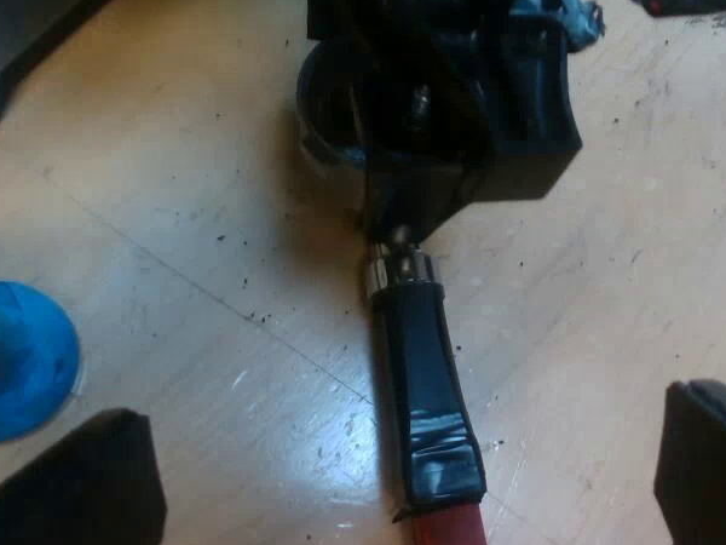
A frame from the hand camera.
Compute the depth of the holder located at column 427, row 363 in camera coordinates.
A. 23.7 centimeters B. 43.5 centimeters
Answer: A
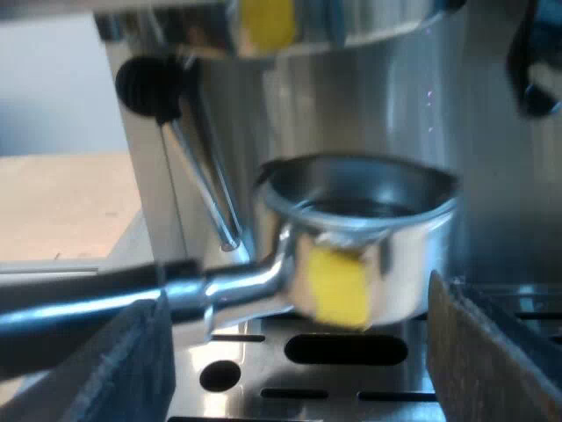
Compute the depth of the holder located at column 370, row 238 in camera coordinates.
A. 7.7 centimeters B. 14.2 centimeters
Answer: B
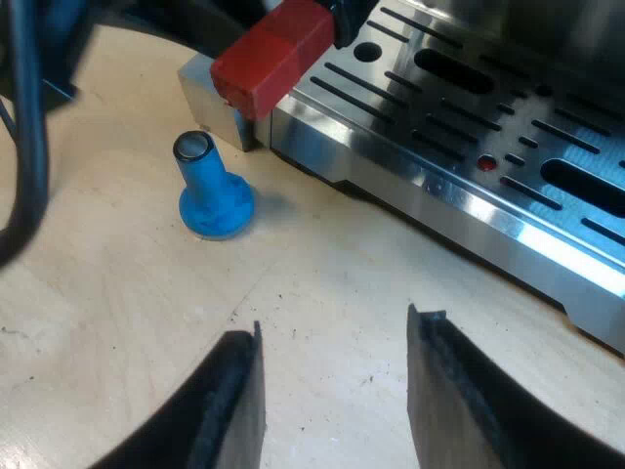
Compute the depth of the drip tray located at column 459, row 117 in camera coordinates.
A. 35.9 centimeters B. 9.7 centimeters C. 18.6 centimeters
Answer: A
